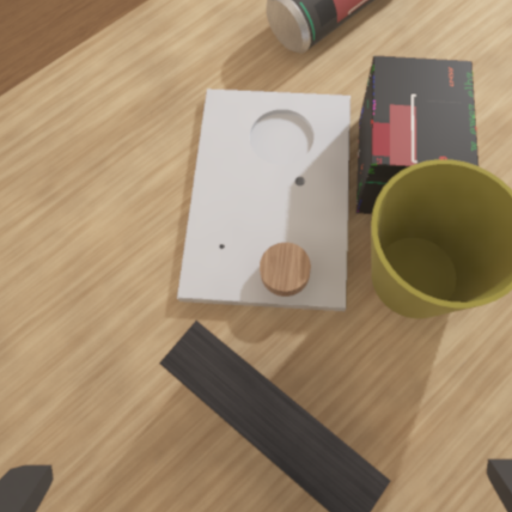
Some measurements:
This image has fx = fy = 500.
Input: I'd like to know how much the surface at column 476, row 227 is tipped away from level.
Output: 81°
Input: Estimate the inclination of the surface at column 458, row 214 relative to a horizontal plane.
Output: 81°
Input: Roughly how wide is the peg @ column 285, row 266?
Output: 35 mm
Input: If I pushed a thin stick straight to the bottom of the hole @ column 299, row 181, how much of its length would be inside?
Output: 9 mm
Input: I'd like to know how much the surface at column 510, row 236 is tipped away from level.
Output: 81°
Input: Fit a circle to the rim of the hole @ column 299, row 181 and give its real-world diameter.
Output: 8 mm
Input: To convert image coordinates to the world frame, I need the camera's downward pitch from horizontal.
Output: 70°
